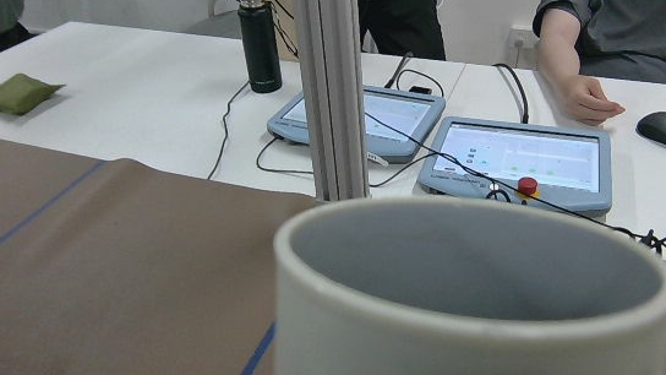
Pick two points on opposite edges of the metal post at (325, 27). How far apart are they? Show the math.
True span ≈ 6.3 cm
Edge pixels: (298, 29), (358, 26)
Apparent span = sqrt((358 - 298)^2 + (29 - 26)^2) = 60 px
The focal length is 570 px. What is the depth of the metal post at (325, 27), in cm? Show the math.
Distance = focal length * true span / apparent span = 570 * 6.3 / 60 = 59.9 cm
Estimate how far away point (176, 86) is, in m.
1.291
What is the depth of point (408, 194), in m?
0.916
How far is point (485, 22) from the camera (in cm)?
253.9
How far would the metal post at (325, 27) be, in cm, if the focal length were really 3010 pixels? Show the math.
Distance = focal length * true span / apparent span = 3010 * 6.3 / 60 = 316.1 cm
